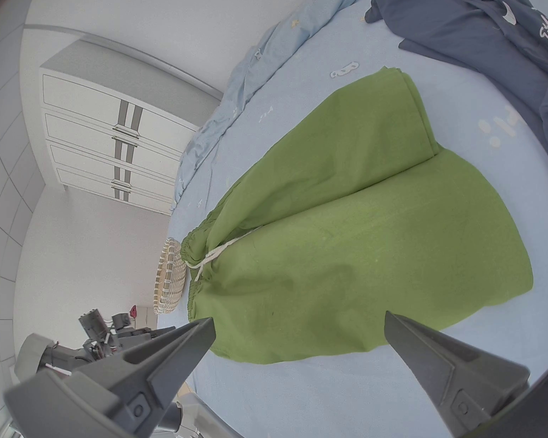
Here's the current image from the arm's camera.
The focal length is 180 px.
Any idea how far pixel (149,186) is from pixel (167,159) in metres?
0.5 metres.
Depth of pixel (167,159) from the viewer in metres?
1.5 metres.
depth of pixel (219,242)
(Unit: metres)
0.3 metres.
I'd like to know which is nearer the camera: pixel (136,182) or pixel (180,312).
Pixel (180,312).
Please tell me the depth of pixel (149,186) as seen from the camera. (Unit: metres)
1.8 metres.
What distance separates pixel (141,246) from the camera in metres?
2.3 metres.
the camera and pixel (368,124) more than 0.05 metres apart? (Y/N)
Y.
